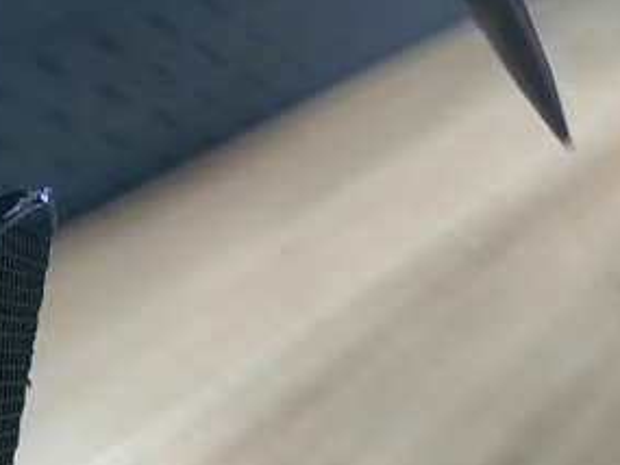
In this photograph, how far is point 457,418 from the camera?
313 mm

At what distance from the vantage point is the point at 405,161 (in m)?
0.393

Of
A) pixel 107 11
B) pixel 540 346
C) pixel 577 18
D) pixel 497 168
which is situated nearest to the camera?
pixel 107 11

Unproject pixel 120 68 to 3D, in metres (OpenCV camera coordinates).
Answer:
(-0.071, -0.062, 0.316)

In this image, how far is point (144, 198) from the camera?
14.49 inches

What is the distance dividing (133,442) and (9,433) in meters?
0.219

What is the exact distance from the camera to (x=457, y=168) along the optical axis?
39.2 centimetres

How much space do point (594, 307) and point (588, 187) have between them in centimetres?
6.6

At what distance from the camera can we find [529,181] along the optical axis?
0.389m

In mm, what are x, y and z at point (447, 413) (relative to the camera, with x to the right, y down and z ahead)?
(48, 63, 313)

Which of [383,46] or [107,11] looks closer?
[107,11]

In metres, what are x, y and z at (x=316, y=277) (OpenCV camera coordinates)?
(0.002, 0.017, 0.349)

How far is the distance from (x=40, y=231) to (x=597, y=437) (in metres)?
0.258

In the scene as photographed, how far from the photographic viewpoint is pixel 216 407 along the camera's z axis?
31.0cm

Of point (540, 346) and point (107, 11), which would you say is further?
point (540, 346)

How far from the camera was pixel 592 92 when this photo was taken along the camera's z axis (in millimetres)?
433

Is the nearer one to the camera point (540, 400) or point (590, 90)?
point (540, 400)

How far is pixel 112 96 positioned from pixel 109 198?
0.181 ft

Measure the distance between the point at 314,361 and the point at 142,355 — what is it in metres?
0.063

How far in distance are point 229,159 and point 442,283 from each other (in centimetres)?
11.0

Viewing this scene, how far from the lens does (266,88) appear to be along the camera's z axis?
0.380 m

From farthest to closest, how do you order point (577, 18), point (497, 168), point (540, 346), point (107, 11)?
point (577, 18), point (497, 168), point (540, 346), point (107, 11)

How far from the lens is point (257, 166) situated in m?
0.385
